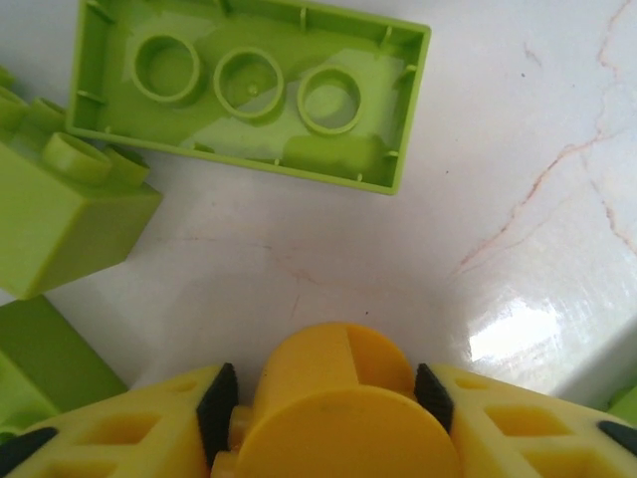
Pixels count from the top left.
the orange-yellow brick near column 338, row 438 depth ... 6.0 cm.
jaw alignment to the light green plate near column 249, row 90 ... Left 1.6 cm, up 6.4 cm.
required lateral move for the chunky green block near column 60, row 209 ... Left.
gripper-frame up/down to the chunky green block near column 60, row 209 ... Up 5.0 cm.
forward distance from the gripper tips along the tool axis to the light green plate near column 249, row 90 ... 1.9 cm.
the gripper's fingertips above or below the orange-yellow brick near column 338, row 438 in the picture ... Above.
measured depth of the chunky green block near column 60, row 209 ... 6.1 cm.
